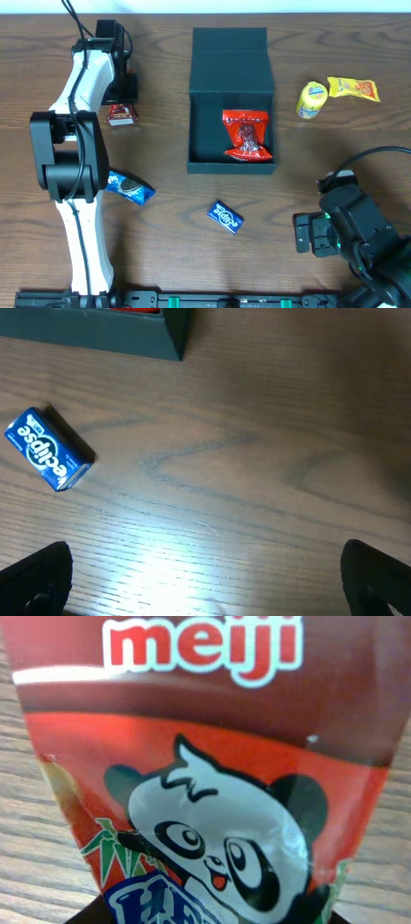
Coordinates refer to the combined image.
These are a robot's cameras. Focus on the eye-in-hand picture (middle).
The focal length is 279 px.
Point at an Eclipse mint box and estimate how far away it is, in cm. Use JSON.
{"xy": [49, 447], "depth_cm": 25.2}
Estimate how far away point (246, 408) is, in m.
0.266
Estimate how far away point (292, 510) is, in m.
0.258
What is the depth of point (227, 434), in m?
0.266
